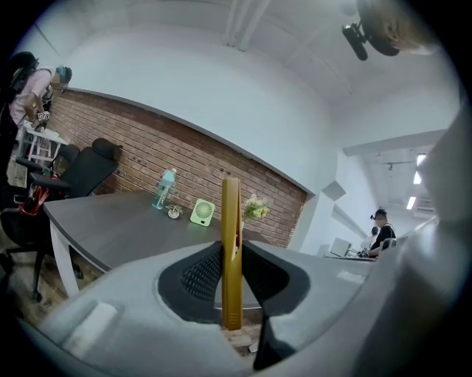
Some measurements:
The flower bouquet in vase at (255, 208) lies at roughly 0.690 m from the camera.
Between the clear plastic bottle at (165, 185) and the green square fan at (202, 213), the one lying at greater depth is the green square fan.
